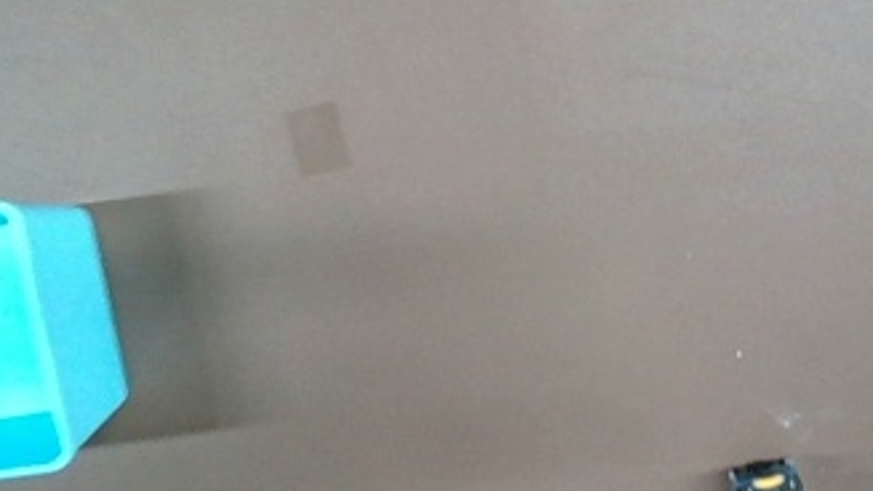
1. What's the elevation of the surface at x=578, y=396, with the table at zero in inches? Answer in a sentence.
Measured up from the table, the surface at x=578, y=396 is at 0.0 inches.
